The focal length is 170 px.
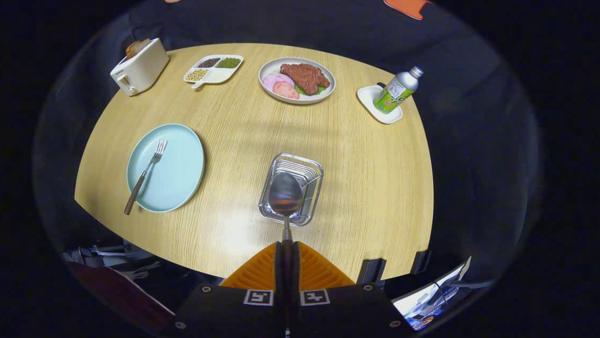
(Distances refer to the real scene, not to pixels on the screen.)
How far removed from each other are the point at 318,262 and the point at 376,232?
0.28m

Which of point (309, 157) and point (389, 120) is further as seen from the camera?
point (389, 120)

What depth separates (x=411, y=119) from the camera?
44.5cm

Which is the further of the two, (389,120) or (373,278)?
(389,120)

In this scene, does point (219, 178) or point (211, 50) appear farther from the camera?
point (211, 50)

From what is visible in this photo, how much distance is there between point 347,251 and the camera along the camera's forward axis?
303 millimetres

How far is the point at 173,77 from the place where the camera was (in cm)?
36.5

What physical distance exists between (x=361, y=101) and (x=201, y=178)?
1.418 ft

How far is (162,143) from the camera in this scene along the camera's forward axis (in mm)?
296

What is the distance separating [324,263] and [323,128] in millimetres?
331

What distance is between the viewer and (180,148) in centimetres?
30.4

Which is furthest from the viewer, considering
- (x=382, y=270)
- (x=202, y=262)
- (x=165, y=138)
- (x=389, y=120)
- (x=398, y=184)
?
(x=389, y=120)

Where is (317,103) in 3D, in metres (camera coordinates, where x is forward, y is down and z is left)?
(0.399, -0.183, -0.046)

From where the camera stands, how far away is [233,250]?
10.74 inches

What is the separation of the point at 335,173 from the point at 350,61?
48.5 centimetres

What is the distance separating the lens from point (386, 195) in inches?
13.89

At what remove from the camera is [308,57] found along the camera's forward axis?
46.1 centimetres

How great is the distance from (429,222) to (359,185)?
26.0cm

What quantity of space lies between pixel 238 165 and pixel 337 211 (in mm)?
218

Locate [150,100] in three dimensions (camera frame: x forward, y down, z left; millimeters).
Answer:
(326, -238, 431)

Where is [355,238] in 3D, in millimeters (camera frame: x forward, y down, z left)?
(314, 158, -115)

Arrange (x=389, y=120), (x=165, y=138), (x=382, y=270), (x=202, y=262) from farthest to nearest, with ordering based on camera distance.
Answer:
(x=389, y=120) > (x=165, y=138) > (x=382, y=270) > (x=202, y=262)

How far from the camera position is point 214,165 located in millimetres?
317
